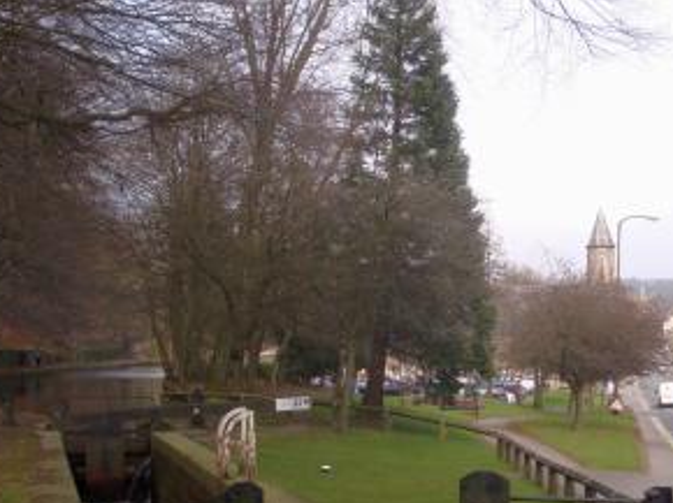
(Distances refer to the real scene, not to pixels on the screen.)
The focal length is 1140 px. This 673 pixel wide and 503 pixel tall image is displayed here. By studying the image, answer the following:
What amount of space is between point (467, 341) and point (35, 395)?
52.6 ft

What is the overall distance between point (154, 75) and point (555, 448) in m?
26.1

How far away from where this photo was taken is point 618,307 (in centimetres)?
4706

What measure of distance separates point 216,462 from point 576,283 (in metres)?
35.4

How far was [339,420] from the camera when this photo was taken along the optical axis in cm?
3105

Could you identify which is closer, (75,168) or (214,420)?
(75,168)

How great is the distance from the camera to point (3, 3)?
421 inches

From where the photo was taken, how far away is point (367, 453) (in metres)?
25.0

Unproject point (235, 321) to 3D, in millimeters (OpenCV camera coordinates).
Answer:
(-3007, 2108, 34627)

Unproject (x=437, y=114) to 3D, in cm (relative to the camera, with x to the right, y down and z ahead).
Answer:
(382, -513, 4322)

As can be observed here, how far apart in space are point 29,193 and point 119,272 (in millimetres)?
23604

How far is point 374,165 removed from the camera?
41.2 m

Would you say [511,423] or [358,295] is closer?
[358,295]

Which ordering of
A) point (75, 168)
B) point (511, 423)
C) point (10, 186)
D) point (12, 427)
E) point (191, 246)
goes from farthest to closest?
point (511, 423)
point (191, 246)
point (12, 427)
point (10, 186)
point (75, 168)

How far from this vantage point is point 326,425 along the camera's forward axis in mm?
32944

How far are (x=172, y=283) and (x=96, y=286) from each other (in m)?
9.27

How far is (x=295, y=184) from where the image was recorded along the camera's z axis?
109 ft

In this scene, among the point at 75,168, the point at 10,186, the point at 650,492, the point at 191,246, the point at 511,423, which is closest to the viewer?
the point at 650,492

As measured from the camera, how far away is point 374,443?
28008 millimetres

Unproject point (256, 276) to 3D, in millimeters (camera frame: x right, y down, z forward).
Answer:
(-2339, 772, 34098)

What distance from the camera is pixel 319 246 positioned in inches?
1337

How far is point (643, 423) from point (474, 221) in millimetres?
21227

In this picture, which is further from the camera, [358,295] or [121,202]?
[358,295]
